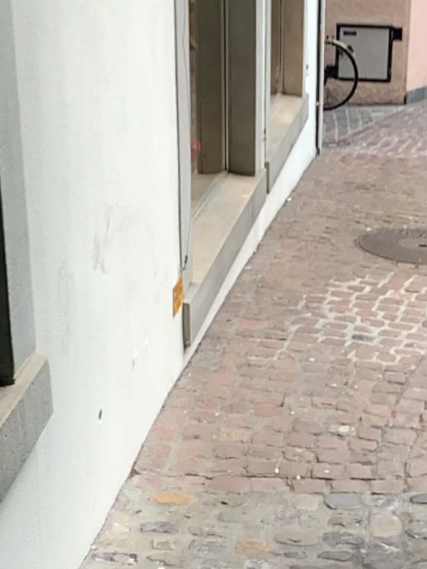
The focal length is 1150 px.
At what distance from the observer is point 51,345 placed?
2519 millimetres

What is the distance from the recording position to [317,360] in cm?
421

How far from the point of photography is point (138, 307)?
337cm

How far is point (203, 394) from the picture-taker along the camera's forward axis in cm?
392

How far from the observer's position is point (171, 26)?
3.66 metres

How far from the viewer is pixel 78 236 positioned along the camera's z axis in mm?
2626

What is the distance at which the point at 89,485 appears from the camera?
2871 millimetres

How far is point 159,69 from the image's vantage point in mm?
3538

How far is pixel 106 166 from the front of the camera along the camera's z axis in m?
2.86
